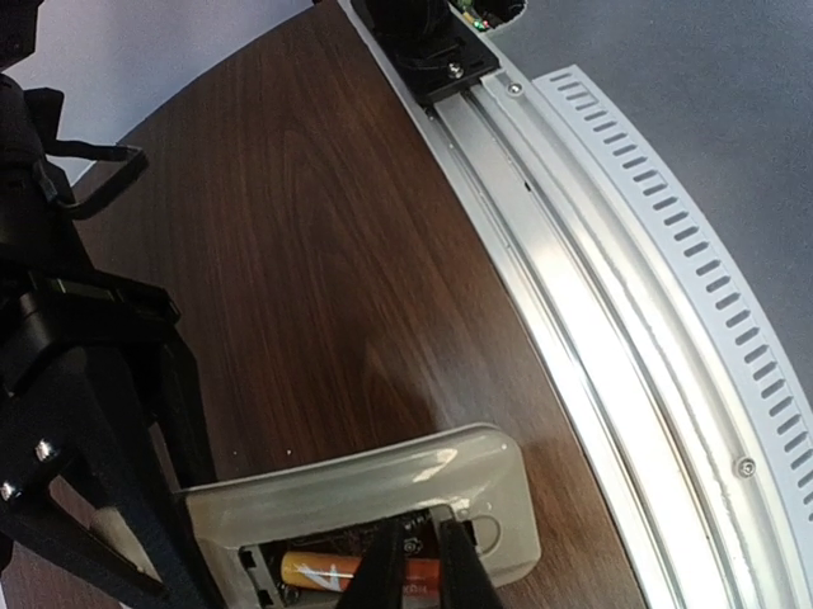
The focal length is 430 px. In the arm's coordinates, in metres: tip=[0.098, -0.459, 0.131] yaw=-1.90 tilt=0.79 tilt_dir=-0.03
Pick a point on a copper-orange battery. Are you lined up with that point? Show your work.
Copper-orange battery: pixel (306, 570)
Going straight down, the gripper lands at: (425, 535)
Offset right in the image: about -0.027 m
Offset up in the image: about -0.010 m
Image right, in the arm's axes = (cos(yaw), sin(yaw)) = (cos(-1.90), sin(-1.90)) = (-0.323, -0.946)
Image up, in the arm's axes = (-sin(yaw), cos(yaw)) = (0.946, -0.323)
Move = offset right * image right + offset up * image up = -0.027 * (-0.323, -0.946) + (-0.010) * (0.946, -0.323) = (-0.001, 0.029) m
New position = tip + move = (0.098, -0.459) + (-0.001, 0.029) = (0.097, -0.430) m
Length of the move = sqrt((-0.001)^2 + 0.029^2) = 0.029 m
Lined up (within 0.02 m)? 0.029 >= 0.02, so no
